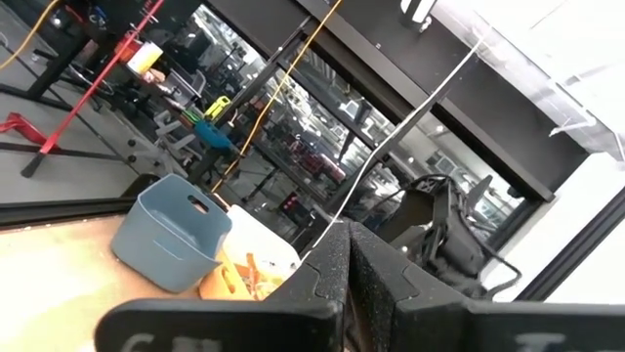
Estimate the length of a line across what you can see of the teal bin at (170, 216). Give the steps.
Physical size: about 13.2 cm
Opposite edges: (132, 206), (217, 264)
Size in pixels = sqrt((217 - 132)^2 + (264 - 206)^2) = 103 px
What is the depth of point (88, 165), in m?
2.302
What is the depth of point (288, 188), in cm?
359.1
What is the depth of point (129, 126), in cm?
347.9
